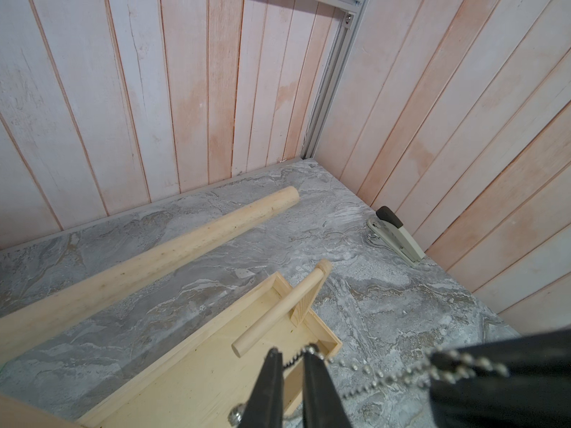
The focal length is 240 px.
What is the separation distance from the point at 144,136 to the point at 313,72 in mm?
417

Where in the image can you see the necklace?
[381,377]

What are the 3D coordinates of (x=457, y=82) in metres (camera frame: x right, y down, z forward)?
(0.351, -0.251, 0.482)

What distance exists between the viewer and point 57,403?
273mm

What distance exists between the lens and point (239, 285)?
1.370ft

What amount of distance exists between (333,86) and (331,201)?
0.288m

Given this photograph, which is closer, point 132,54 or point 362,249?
point 132,54

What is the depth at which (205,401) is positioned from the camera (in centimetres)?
30.0

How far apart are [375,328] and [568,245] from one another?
40.8 cm

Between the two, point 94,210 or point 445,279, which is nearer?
point 94,210

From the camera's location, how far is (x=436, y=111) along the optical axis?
1.706 ft

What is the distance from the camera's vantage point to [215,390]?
0.310 meters

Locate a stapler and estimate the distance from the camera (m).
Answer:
[398,237], 0.558 m

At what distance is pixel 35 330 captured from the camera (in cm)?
11.4

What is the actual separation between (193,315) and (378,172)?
0.549m

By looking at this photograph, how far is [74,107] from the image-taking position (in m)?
0.336

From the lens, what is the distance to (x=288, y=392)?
1.065ft

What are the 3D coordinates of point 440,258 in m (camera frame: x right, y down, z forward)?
(0.406, 0.110, 0.612)

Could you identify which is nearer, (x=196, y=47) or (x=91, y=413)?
(x=91, y=413)
